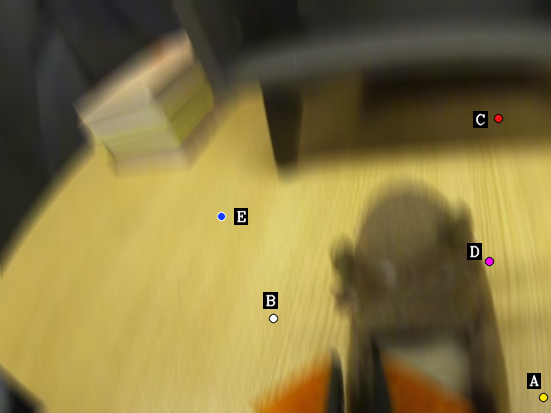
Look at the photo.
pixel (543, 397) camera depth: 5 inches
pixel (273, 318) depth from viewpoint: 9 inches
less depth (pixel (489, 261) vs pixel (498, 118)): pixel (489, 261)
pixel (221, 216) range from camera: 13 inches
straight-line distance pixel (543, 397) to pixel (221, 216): 12 inches
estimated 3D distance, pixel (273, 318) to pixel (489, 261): 6 inches
